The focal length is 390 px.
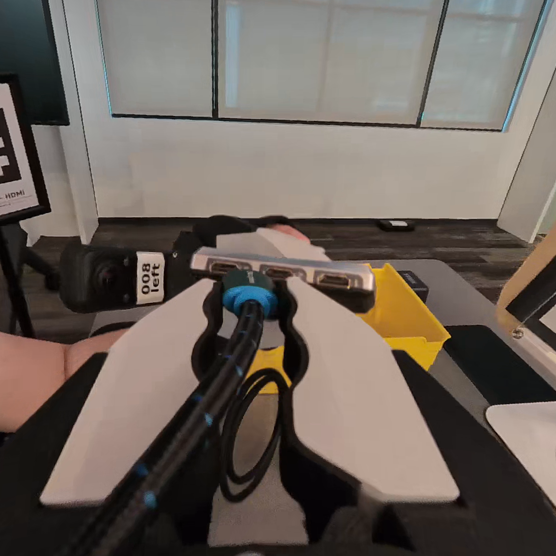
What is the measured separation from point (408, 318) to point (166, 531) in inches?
23.16

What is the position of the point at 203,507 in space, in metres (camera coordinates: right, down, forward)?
(-0.077, 0.234, 0.378)

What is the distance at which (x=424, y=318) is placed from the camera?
0.559 meters

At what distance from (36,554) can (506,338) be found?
0.778 meters

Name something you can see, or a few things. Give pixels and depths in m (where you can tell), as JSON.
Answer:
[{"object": "HDMI plug", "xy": [246, 286], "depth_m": 0.133}, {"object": "switch", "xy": [284, 273]}]

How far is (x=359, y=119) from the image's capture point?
10.040 feet

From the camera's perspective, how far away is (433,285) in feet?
2.818

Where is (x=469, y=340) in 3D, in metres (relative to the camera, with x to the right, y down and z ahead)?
(0.324, 0.110, 0.682)

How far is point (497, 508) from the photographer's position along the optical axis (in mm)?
61

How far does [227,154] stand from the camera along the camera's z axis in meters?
2.916

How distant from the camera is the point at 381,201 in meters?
3.312

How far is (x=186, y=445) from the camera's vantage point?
0.224ft

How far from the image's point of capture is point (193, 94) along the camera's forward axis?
2757 mm
